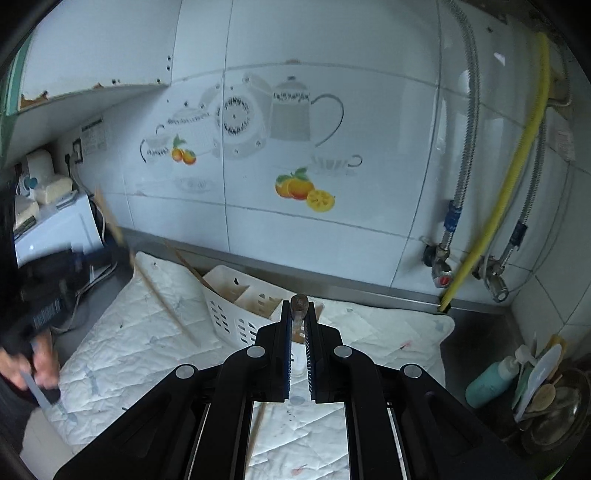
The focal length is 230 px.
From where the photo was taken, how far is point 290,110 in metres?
0.290

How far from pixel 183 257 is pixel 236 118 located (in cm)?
33.0

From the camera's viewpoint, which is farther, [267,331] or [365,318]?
[365,318]

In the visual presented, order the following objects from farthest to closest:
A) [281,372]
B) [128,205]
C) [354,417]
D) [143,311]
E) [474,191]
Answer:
[128,205] > [143,311] > [474,191] > [281,372] > [354,417]

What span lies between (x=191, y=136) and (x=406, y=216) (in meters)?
0.397

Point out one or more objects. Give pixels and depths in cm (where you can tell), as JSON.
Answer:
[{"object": "white utensil holder", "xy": [236, 307]}, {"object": "quilted mat", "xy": [369, 332], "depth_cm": 42.0}]

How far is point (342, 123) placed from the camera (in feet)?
0.928

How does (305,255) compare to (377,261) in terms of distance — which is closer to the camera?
(377,261)

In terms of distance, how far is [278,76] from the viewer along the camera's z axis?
0.865 ft

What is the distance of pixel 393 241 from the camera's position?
355 mm

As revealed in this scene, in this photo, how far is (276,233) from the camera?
0.409 metres

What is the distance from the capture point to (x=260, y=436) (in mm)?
257

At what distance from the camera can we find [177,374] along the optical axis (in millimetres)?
62

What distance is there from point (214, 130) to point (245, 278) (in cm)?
26.1

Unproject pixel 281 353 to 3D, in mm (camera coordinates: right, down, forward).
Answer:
(-5, 37, 77)

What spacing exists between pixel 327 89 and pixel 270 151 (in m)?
0.132

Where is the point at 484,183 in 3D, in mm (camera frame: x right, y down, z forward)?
(298, -107, 252)

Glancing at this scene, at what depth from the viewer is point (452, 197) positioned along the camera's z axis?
286 millimetres
